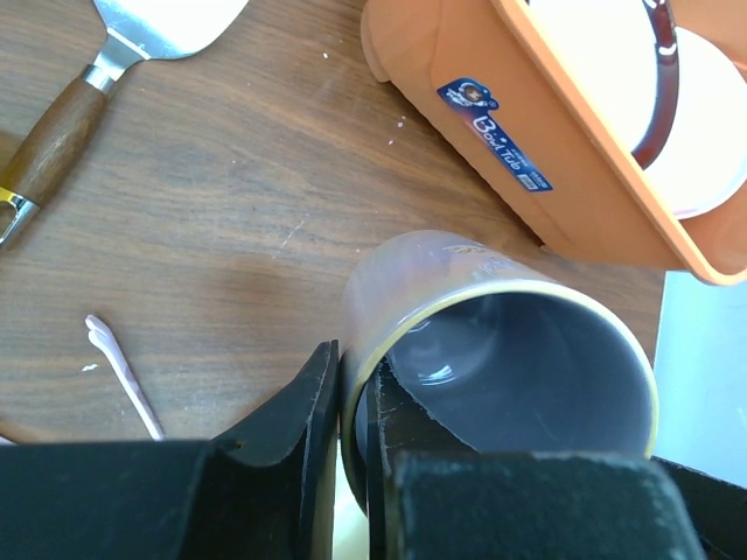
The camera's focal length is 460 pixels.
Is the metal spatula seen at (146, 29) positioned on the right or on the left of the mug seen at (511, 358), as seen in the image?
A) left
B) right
A
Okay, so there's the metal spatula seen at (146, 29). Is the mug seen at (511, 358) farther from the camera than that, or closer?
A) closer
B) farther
A
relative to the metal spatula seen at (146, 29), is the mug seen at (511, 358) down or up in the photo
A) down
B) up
A
